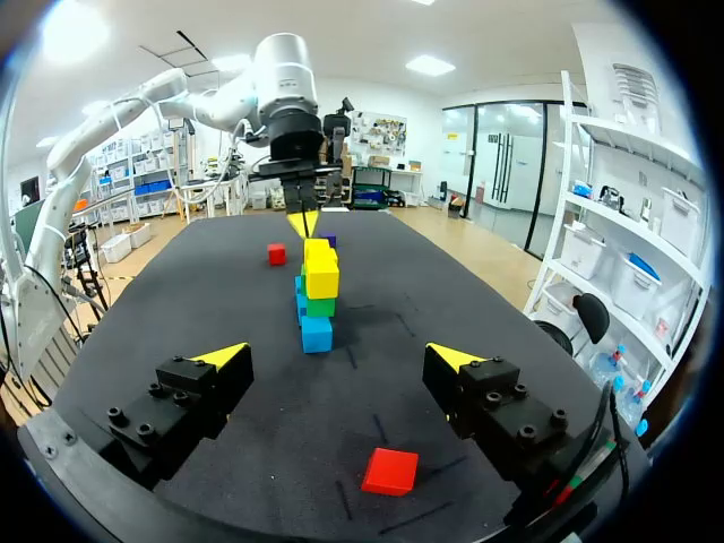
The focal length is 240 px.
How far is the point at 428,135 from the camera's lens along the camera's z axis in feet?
14.035

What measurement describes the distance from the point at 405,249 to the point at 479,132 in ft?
14.279

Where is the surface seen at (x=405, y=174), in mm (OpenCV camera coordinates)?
(1198, -1831, 4549)

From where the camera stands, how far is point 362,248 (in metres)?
0.518

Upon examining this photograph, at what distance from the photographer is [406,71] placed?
9.902ft

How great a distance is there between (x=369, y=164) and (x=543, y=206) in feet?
10.321

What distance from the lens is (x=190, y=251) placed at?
0.455m

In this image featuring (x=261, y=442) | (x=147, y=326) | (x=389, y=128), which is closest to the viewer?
(x=261, y=442)

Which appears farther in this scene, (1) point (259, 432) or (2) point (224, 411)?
(1) point (259, 432)

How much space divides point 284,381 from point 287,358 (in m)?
0.032

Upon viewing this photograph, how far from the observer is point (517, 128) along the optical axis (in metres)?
2.548

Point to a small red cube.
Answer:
(389, 472)

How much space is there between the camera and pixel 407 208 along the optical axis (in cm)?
434.8

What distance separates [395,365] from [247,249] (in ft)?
1.274

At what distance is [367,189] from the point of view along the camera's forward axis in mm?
4090

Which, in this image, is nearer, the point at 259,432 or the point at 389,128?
the point at 259,432

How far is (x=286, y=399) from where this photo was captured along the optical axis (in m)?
0.186

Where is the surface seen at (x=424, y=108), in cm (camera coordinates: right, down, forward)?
(161.1, -323.6, 398.8)
